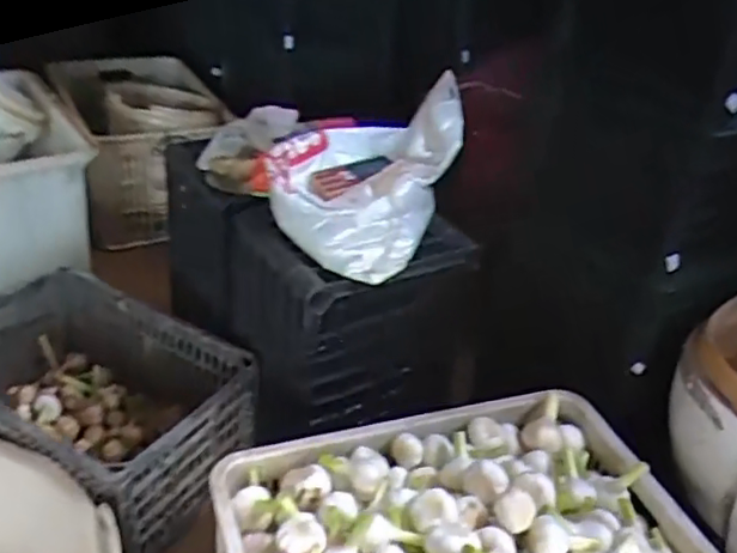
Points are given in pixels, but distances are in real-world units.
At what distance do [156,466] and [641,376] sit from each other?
715mm

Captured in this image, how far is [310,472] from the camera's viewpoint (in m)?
0.881

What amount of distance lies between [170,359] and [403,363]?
487 millimetres

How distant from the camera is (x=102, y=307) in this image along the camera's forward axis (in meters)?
1.333

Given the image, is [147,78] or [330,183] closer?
[330,183]

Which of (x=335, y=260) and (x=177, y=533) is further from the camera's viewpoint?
(x=177, y=533)

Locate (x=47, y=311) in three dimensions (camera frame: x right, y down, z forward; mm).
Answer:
(-629, 69, 1438)

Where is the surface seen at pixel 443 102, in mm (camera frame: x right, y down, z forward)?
(107, -248, 1048)

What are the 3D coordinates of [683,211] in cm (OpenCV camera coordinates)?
(40.1, -8.3, 93.4)

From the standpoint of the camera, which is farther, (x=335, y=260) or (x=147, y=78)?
(x=147, y=78)

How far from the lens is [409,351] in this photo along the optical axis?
3.670 ft

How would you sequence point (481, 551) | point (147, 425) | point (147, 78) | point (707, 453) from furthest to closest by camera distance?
point (147, 78) → point (147, 425) → point (707, 453) → point (481, 551)

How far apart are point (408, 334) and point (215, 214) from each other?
1.342 feet

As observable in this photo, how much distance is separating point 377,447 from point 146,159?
1.205m

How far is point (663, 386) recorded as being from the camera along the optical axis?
3.582 feet

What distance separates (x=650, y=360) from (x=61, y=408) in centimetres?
96.1

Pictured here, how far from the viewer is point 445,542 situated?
2.464 ft

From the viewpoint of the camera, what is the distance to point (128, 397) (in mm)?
1293

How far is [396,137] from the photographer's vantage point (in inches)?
44.86

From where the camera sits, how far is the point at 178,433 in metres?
1.051

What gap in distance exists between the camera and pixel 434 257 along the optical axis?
1.044m

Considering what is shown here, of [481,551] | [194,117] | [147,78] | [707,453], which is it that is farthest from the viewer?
[147,78]

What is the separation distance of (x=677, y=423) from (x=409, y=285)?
0.430 m
